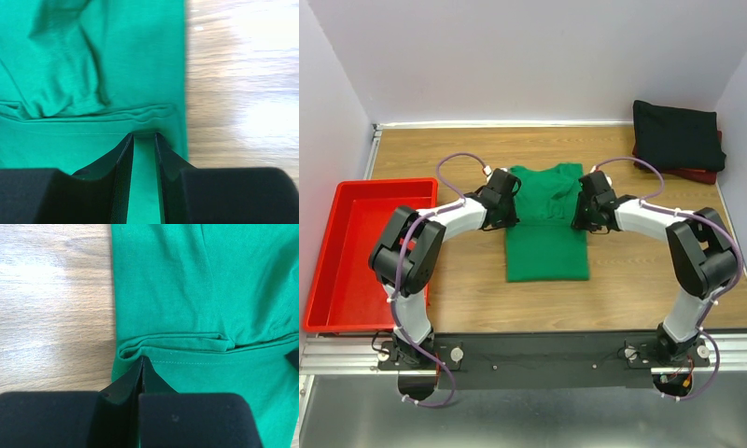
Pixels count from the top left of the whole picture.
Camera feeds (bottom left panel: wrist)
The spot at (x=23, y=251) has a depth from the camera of 11 cm.
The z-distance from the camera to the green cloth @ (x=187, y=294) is 15 cm.
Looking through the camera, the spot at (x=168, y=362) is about 16 cm away.
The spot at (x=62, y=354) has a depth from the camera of 14 cm.
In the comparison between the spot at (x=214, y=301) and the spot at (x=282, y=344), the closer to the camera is the spot at (x=214, y=301).
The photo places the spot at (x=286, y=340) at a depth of 18 cm.
